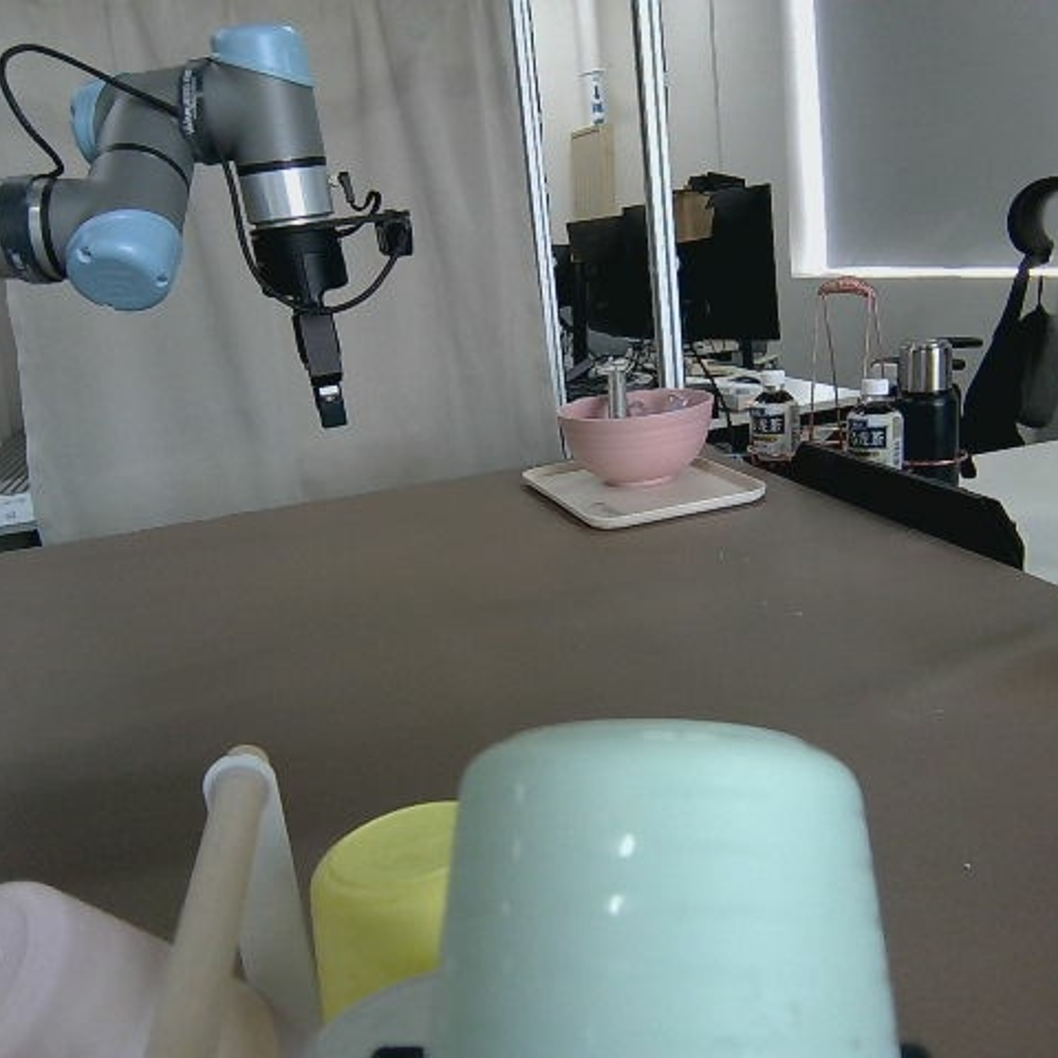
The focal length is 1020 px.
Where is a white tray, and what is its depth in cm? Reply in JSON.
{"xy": [710, 486], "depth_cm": 121.6}
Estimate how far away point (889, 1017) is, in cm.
10.8
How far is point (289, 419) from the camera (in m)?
1.93
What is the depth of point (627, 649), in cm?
79.0
